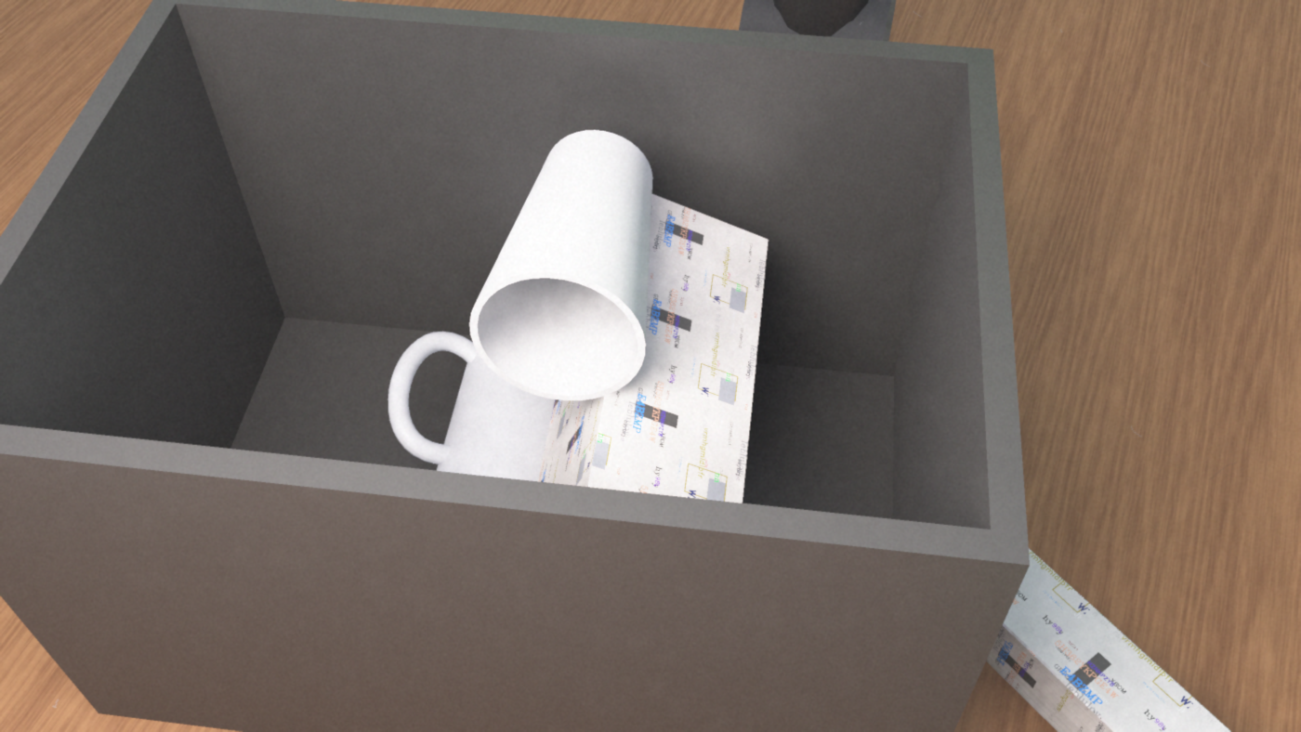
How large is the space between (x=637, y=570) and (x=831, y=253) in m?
0.273

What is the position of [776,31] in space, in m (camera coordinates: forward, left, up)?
(0.703, -0.071, 0.188)

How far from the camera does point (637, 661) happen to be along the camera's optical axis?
471 millimetres

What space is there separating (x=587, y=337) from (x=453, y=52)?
149 millimetres

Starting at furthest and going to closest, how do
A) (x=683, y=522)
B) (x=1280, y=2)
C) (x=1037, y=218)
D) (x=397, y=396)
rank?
1. (x=1280, y=2)
2. (x=1037, y=218)
3. (x=397, y=396)
4. (x=683, y=522)

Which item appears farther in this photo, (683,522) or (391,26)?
(391,26)

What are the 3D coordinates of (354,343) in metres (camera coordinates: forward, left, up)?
(0.727, 0.172, 0.013)

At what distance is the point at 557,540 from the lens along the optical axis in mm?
410

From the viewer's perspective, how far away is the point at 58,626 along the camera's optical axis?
1.691 ft

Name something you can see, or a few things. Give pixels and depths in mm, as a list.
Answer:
- cup (586, 246): 491 mm

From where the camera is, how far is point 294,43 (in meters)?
0.580

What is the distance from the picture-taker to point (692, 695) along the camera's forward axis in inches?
19.21

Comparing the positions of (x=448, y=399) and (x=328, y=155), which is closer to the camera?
(x=328, y=155)

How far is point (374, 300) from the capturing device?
2.352 ft

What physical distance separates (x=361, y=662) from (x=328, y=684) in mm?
31

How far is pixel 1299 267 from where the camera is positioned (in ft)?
2.513

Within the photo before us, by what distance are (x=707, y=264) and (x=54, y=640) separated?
32.7 centimetres

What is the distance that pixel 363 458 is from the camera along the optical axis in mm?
675
